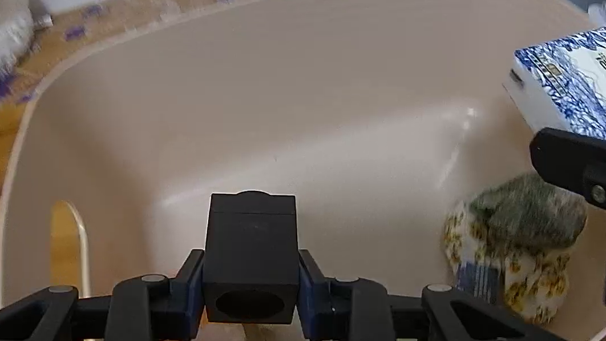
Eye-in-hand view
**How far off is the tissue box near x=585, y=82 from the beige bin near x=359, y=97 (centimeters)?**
16.4

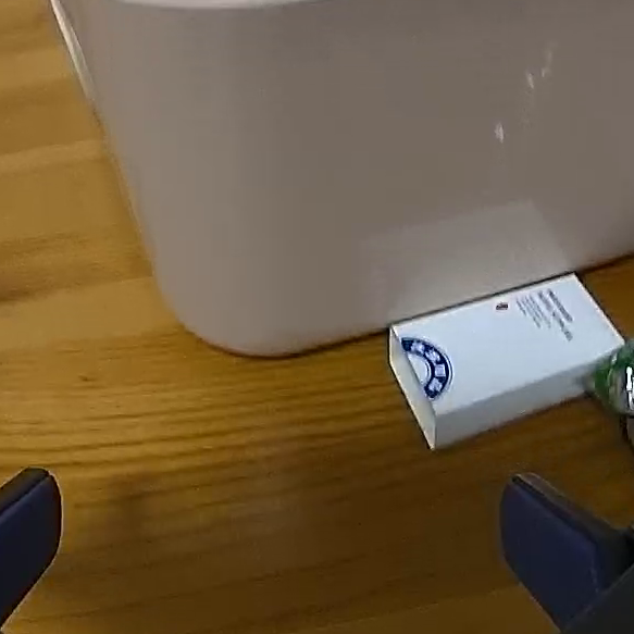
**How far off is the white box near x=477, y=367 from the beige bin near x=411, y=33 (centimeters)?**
9.6

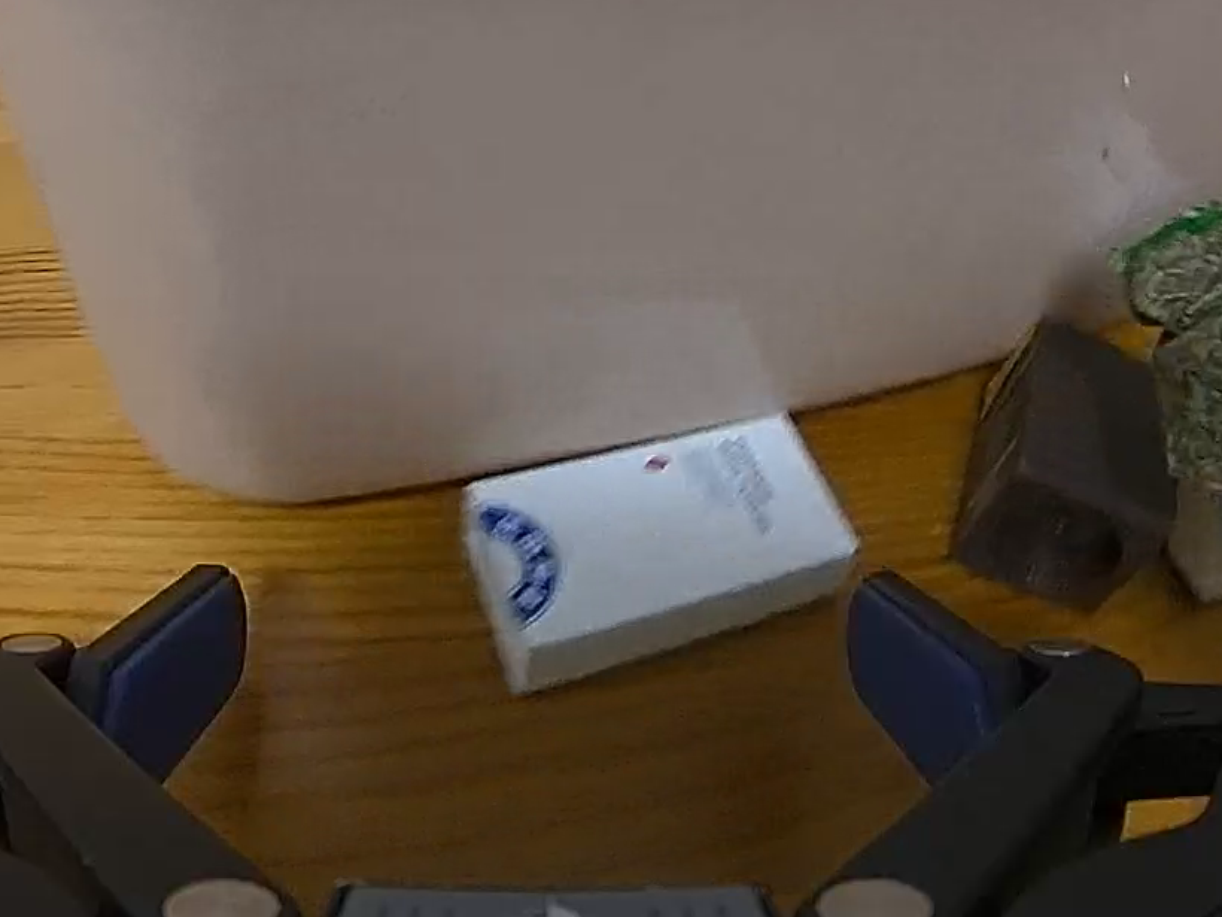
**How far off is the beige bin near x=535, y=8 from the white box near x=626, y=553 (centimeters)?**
9.6

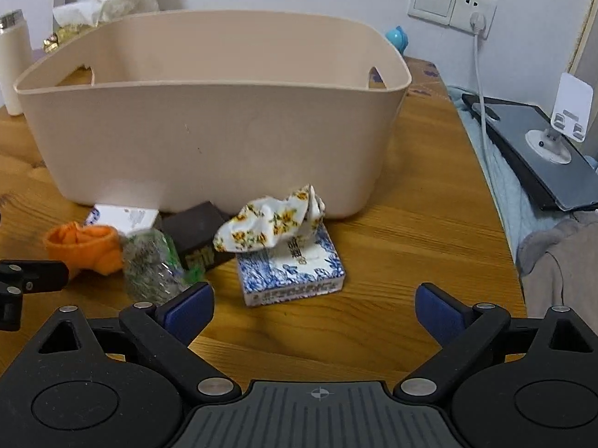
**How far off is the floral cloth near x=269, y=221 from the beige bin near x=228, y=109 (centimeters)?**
6.7

